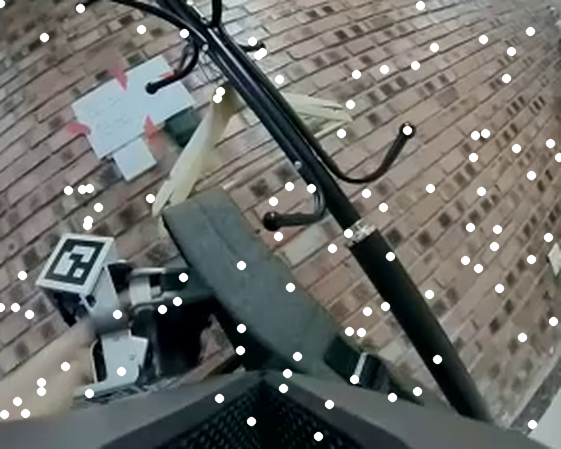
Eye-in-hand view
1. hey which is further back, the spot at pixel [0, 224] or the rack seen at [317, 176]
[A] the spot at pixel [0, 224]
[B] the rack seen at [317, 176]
A
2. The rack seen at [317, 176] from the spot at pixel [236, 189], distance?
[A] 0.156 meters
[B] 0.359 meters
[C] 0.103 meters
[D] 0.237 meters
B
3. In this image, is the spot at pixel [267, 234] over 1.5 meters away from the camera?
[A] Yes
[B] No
B
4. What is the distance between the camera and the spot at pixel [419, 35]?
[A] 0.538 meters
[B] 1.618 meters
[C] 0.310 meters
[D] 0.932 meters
D
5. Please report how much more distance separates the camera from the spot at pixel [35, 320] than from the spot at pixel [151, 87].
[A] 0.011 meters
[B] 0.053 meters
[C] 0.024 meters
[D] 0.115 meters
D
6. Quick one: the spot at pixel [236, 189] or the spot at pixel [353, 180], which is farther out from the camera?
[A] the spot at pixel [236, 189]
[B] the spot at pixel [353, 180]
A
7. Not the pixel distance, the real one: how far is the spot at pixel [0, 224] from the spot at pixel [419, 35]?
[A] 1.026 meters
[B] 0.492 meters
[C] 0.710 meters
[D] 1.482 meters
D
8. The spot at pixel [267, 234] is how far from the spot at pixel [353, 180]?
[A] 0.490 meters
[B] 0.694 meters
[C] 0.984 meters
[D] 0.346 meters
D
